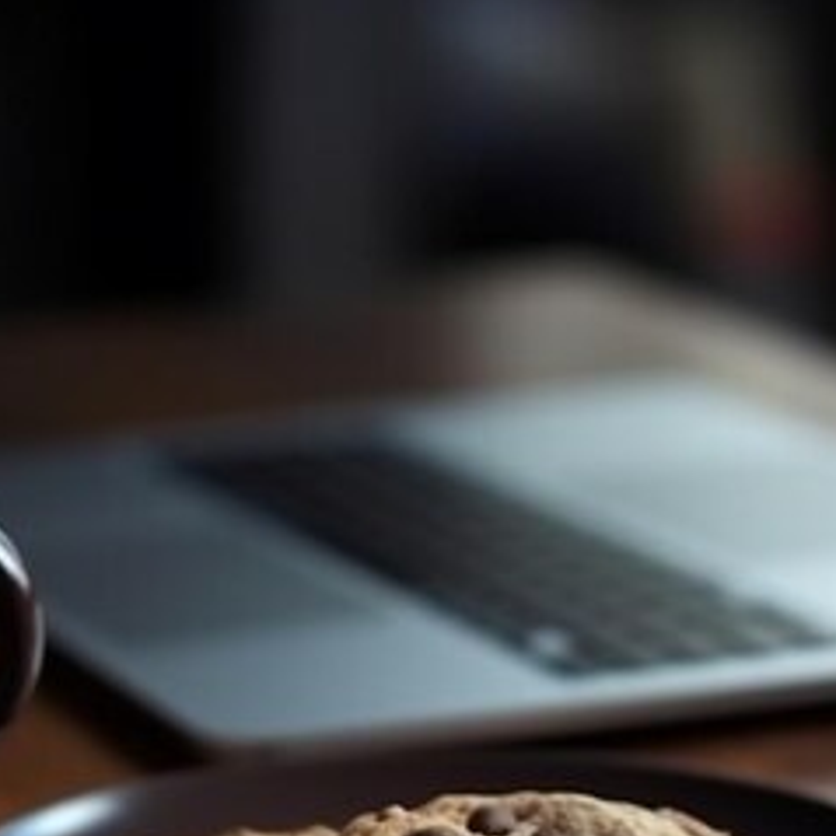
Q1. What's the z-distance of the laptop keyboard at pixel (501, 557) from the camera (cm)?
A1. 111.3 centimeters.

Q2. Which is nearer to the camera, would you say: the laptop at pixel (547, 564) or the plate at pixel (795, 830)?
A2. The plate.

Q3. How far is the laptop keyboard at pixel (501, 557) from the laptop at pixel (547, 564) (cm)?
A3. 1.3 centimeters.

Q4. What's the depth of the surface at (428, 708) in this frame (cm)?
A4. 99.4 centimeters.

